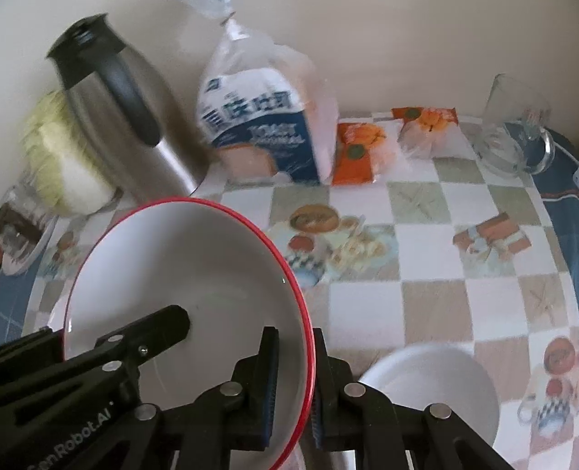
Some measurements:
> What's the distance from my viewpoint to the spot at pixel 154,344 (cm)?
11.0 cm
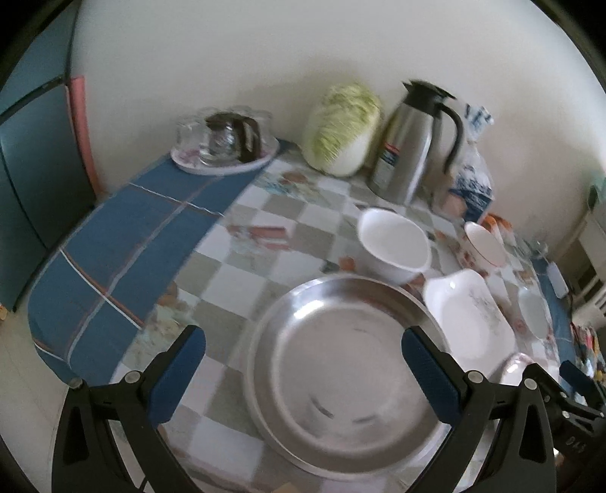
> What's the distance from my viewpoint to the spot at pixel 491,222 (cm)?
44.2 cm
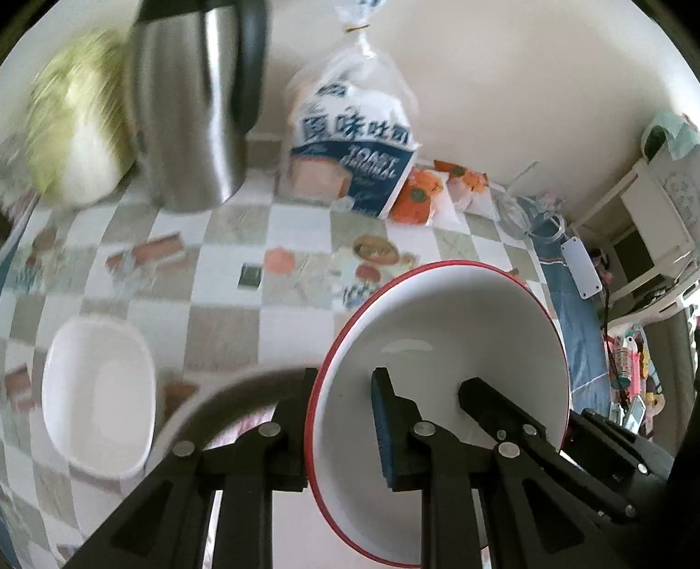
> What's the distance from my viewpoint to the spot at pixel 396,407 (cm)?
8.9 cm
